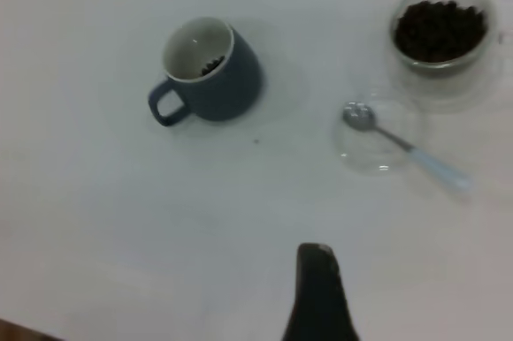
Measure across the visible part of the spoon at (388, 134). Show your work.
Actual size ≈ 13.4 cm
Edges: (344, 107), (471, 184)
Size in pixels = √((471 − 344)² + (184 − 107)²) = 149 px
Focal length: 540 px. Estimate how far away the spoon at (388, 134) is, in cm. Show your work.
Depth = focal length × actual size ÷ size in pixels = 540 × 13.4 ÷ 149 = 48.6 cm
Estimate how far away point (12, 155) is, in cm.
65.9
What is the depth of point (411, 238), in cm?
46.5
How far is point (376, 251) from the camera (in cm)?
47.0
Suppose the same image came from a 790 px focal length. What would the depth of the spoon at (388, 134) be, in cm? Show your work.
Depth = focal length × actual size ÷ size in pixels = 790 × 13.4 ÷ 149 = 71.0 cm
